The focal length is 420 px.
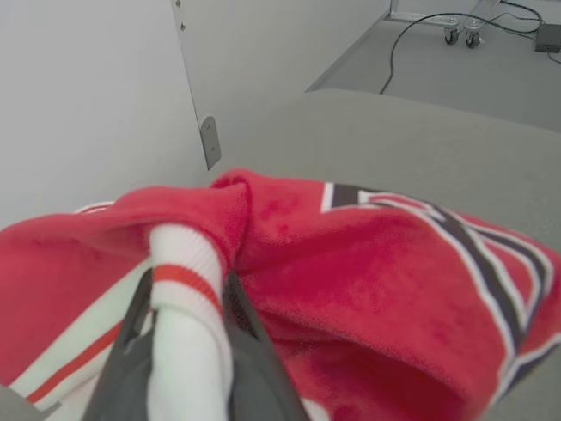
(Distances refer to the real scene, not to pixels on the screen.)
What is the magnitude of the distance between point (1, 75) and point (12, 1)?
7.0cm

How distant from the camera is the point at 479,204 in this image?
1.679 feet

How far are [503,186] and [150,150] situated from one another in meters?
0.440

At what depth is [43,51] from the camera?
398 mm

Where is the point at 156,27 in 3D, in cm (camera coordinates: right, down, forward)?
(-15.8, -23.8, 52.3)

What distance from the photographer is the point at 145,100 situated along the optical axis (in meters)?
0.545

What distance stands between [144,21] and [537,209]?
1.628ft

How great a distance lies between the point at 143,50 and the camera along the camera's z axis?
516mm

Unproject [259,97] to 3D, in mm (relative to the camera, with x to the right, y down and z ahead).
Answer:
(-41, -217, 819)

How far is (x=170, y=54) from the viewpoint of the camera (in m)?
0.561

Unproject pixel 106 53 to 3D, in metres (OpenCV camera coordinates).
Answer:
(-0.203, -0.186, 0.467)

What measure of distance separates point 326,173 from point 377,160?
7.2cm

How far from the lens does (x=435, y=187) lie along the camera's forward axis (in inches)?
21.08

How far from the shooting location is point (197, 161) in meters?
0.689

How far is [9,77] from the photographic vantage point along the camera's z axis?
375mm

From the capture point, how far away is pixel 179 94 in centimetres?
60.1

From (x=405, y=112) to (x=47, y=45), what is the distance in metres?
0.488
